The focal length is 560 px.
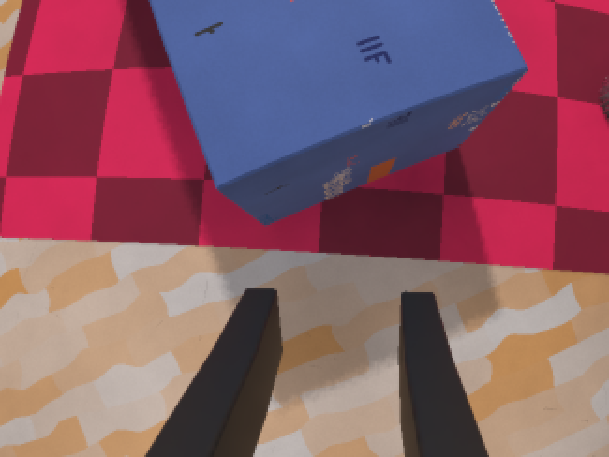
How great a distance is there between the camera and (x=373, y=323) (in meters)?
0.235

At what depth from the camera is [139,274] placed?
9.61 inches

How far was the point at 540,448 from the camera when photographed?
224 mm

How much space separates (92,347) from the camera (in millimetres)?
242

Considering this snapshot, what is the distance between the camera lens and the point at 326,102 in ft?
0.478

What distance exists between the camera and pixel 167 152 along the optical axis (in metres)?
0.248
